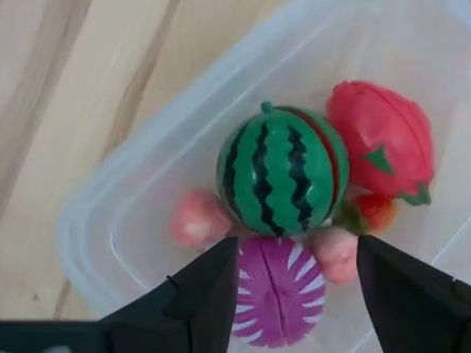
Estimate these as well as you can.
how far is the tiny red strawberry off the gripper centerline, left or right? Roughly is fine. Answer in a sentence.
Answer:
To line the gripper up with the tiny red strawberry, it needs to move 5 cm to the right.
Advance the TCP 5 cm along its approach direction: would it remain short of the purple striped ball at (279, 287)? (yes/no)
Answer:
no
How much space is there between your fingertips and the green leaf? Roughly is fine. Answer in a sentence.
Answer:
From the end effector fingertips to the green leaf it is 8 cm.
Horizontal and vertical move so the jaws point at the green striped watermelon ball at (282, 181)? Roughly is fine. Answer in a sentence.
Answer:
To center the green striped watermelon ball at (282, 181) on the tool axis, the gripper moves 0 cm to the left and 1 cm up.
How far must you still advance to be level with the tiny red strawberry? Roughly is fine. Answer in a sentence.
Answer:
Projected onto the approach axis, the distance from the fingertips to the tiny red strawberry comes to 7 cm.
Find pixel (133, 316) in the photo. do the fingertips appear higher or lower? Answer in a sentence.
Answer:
The fingertips are higher in the photo.
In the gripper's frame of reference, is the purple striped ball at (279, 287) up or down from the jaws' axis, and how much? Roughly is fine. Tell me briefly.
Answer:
Shift 4 cm down.
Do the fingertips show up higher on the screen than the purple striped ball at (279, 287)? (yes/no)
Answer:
Yes.
